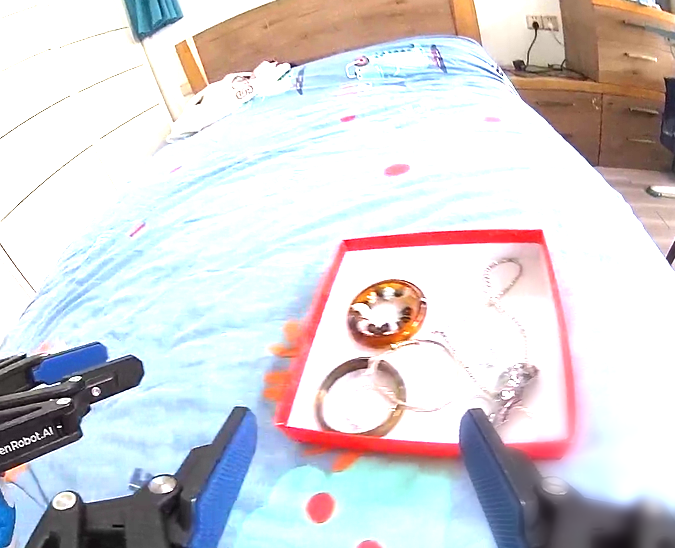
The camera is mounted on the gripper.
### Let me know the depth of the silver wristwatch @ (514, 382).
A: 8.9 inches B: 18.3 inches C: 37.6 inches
A

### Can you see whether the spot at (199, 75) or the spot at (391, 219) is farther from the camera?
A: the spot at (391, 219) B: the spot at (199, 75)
B

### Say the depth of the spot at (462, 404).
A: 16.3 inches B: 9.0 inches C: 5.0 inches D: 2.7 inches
B

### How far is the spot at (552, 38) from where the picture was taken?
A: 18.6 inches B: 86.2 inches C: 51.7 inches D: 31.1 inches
C

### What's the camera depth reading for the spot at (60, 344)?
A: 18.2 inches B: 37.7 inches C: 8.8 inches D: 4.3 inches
A

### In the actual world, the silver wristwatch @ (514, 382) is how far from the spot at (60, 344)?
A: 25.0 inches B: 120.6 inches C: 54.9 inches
A

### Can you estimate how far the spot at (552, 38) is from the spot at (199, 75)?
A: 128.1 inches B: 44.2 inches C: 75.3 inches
C

